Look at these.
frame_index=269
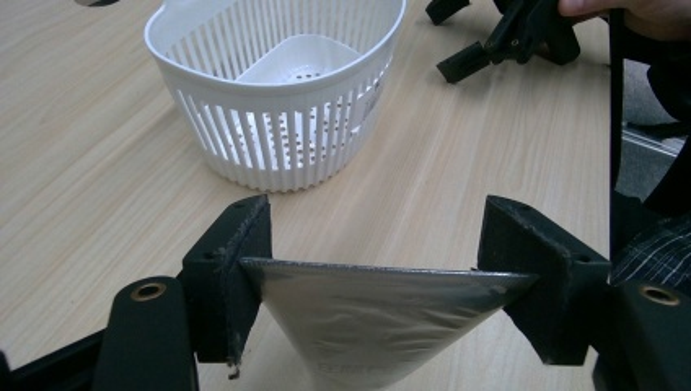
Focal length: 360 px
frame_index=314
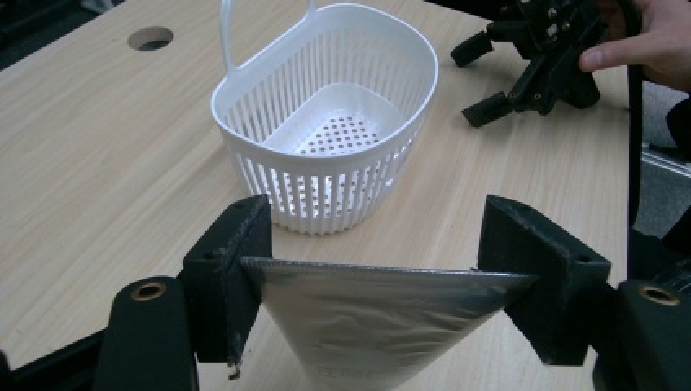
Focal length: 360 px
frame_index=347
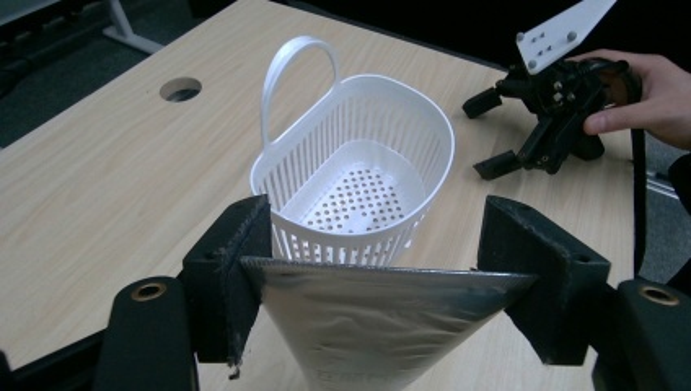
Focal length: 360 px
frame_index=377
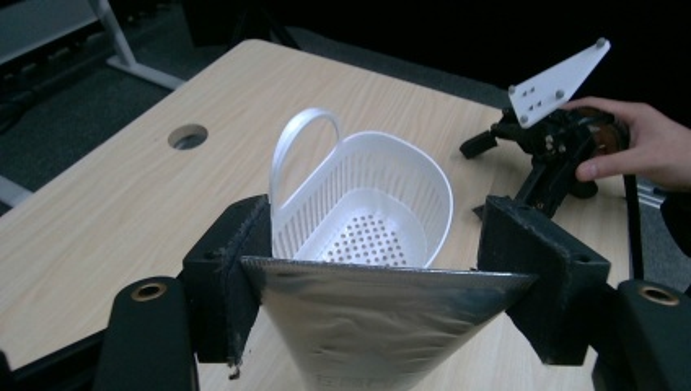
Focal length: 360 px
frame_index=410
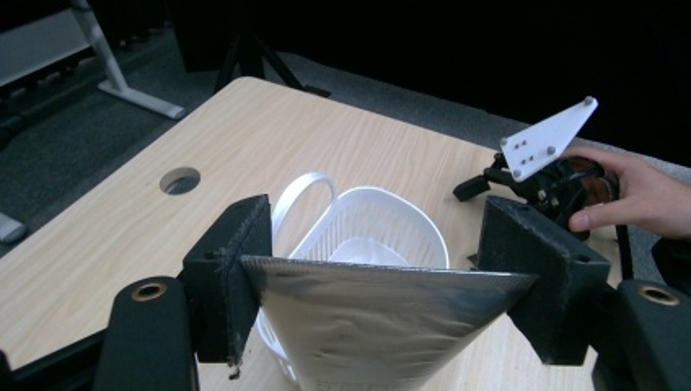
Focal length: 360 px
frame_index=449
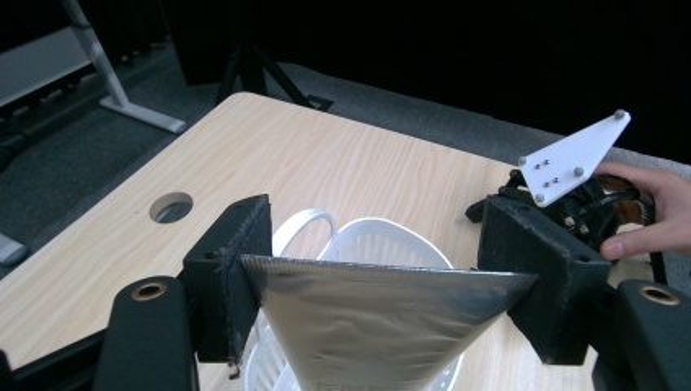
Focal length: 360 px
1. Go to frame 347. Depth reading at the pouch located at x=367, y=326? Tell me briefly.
76 millimeters, roughly.
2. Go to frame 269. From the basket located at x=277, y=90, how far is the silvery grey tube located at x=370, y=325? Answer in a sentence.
My estimate is 122 millimeters.
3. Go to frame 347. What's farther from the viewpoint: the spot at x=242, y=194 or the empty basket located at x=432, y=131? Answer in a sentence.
It would be the spot at x=242, y=194.
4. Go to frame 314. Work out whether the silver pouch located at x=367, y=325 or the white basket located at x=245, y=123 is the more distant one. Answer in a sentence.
The white basket sits farther back.
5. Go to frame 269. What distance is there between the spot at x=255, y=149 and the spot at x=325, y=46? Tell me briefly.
Just about 146 millimeters.
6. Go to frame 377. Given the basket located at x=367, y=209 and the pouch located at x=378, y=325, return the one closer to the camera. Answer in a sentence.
The pouch sits closer.
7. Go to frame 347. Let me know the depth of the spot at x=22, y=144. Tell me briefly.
368 millimeters from the camera.
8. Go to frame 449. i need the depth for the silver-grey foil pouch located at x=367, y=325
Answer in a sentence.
I'd estimate 76 millimeters.
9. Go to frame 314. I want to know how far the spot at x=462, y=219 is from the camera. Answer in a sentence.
The camera is 288 millimeters from the spot at x=462, y=219.
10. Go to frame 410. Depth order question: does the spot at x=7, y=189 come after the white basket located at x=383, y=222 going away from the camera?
Yep
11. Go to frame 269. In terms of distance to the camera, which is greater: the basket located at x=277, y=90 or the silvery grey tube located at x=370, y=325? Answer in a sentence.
The basket is farther.
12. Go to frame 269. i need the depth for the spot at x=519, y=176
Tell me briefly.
About 273 millimeters from the camera.
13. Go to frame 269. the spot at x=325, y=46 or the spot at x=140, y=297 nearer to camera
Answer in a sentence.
The spot at x=140, y=297 is closer to the camera.
